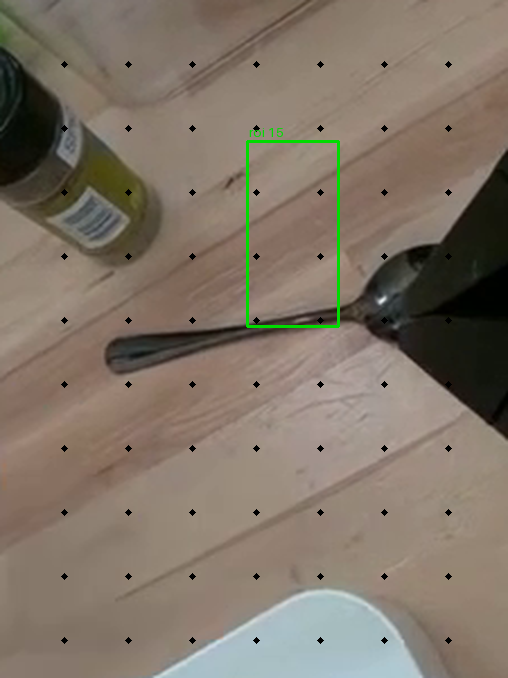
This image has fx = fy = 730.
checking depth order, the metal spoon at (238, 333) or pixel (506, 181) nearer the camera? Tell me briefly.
Pixel (506, 181).
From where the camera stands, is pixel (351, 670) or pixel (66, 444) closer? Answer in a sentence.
Pixel (351, 670) is in front.
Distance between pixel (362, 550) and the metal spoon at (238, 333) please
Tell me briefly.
About 4.2 inches apart.
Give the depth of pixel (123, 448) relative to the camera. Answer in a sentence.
The depth is 13.0 inches.
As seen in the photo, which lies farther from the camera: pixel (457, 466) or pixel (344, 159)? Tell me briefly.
Farther: pixel (344, 159)
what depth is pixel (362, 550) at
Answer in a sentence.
That's 11.1 inches.
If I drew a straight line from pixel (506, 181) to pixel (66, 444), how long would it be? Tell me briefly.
Roughly 11.7 inches.
